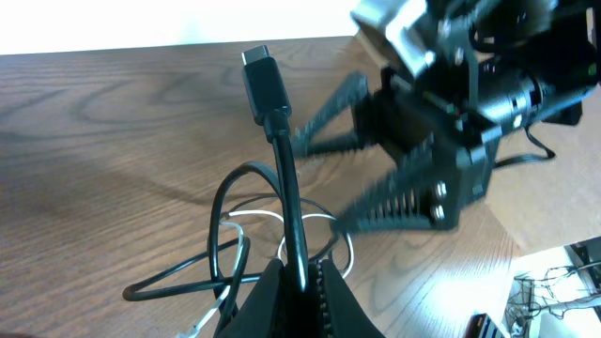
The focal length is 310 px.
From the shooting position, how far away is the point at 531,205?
31.68 inches

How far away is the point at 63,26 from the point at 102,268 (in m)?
0.32

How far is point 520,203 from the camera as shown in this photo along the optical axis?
0.82m

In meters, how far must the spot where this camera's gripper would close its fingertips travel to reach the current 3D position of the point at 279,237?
0.38

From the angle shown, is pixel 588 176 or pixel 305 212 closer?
pixel 305 212

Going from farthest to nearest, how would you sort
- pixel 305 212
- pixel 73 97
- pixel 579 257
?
1. pixel 579 257
2. pixel 305 212
3. pixel 73 97

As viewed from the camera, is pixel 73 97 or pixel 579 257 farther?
pixel 579 257

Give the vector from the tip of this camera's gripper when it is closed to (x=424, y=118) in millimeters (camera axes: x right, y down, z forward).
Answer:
(72, -63, 81)

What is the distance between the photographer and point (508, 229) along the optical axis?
862 mm

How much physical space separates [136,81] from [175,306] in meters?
0.34

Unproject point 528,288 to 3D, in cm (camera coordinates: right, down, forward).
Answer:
(172.8, 91.6, 231.6)

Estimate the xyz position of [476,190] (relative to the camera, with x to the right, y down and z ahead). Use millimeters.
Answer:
(102, 12, 178)

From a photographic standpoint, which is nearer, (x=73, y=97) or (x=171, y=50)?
(x=73, y=97)

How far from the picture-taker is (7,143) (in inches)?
13.29

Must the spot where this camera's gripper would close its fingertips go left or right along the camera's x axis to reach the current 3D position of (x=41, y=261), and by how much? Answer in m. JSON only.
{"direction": "left", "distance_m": 0.262}

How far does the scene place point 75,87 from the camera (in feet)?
1.34

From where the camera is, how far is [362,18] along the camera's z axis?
15.6 centimetres

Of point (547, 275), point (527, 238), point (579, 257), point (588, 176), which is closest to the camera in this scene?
point (588, 176)

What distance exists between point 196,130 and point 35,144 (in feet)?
0.65

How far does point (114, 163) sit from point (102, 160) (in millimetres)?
13

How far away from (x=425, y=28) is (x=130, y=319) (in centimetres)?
37.2

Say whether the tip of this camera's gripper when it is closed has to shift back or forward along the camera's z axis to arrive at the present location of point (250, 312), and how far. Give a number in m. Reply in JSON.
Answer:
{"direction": "back", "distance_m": 0.032}

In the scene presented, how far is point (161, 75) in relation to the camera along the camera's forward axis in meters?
0.49

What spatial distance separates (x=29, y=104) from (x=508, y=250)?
3.421ft

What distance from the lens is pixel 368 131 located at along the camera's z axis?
247mm

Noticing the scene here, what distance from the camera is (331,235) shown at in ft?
1.70

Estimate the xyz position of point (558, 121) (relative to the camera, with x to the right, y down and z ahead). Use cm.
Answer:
(19.1, -3.6, 22.6)
